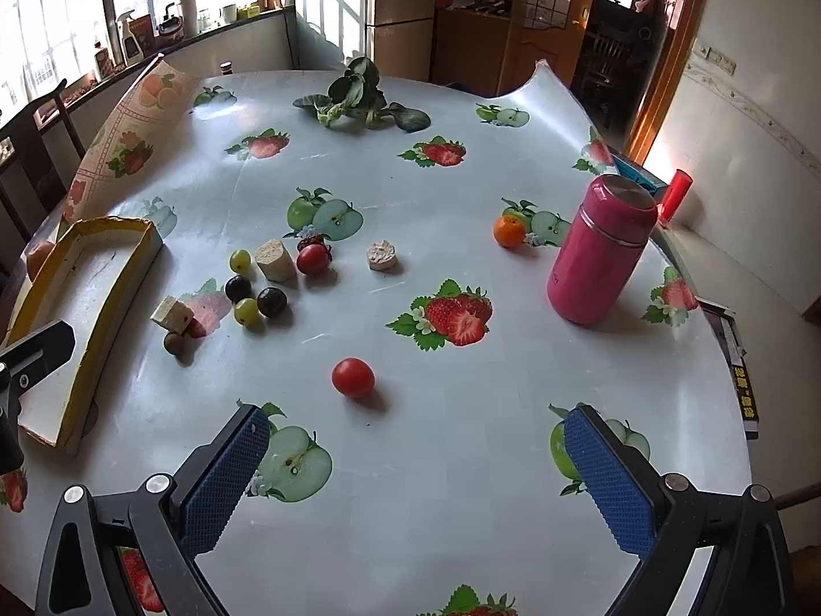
If a cursor that belongs on the pink flask sat on the red tomato located at (353, 377) instead, which way would it be off, right or left? -> left
After spinning the image half a turn, is the pink flask on the left-hand side? -> yes
Suppose the small orange located at (509, 230) leans over sideways onto the red tomato located at (353, 377). Which side of the small orange located at (509, 230) should be propped, right or left, camera's view? -> left
If a report wrongly lists one of the red tomato located at (353, 377) or the pink flask as the smaller, which one does it list? -> the pink flask
